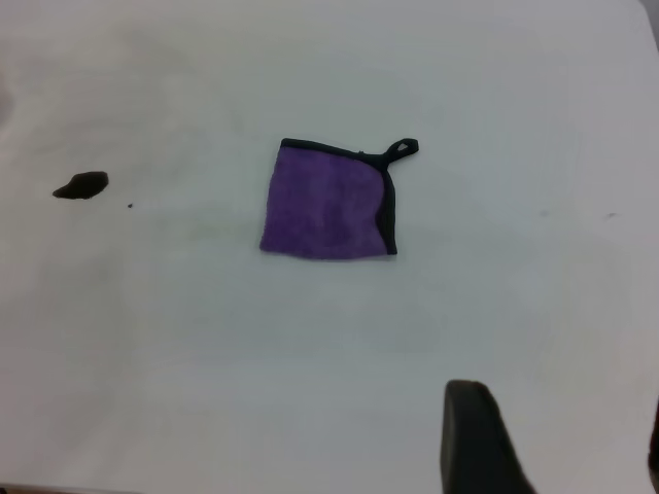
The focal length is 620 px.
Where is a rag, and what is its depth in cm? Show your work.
Location: (330, 203)
Opposite edges: (270, 184), (394, 204)
Size in pixels = √((394 − 270)² + (204 − 184)²) = 126 px
True size ≈ 11.5 cm
Depth = focal length × true size ÷ size in pixels = 620 × 11.5 ÷ 126 = 56.6 cm
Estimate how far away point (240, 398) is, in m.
0.480
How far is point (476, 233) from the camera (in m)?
0.552
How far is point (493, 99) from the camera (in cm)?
63.0
